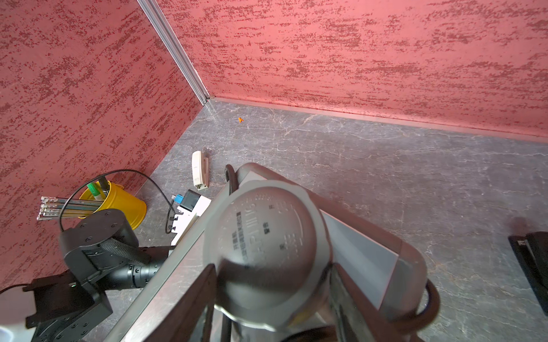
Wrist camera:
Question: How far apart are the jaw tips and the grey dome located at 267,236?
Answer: 21mm

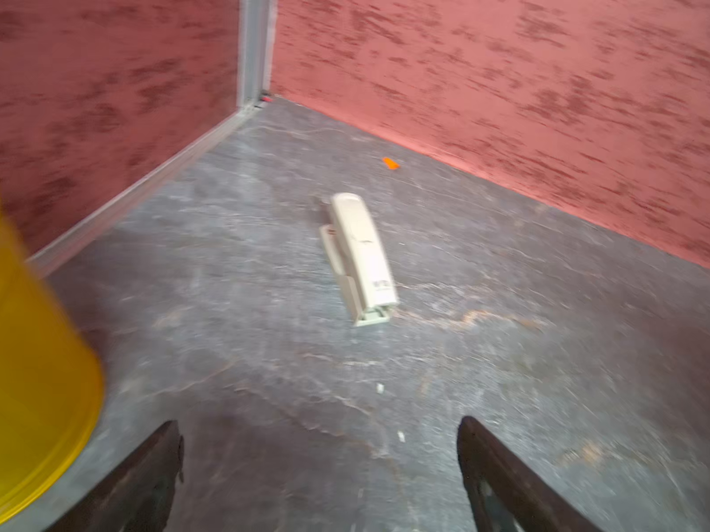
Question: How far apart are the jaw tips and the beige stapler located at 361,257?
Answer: 143mm

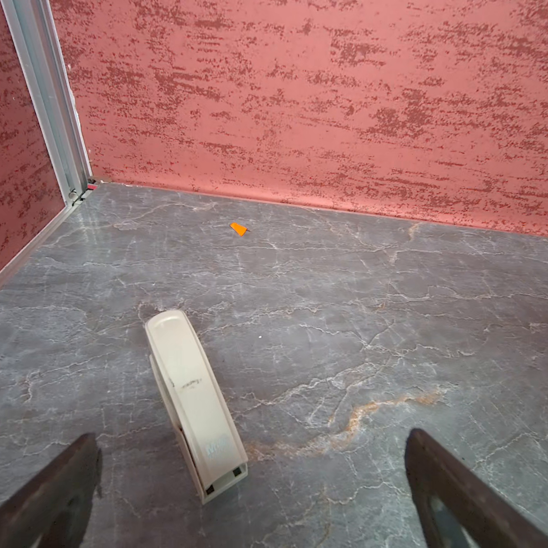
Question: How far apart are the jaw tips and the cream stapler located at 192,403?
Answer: 86mm

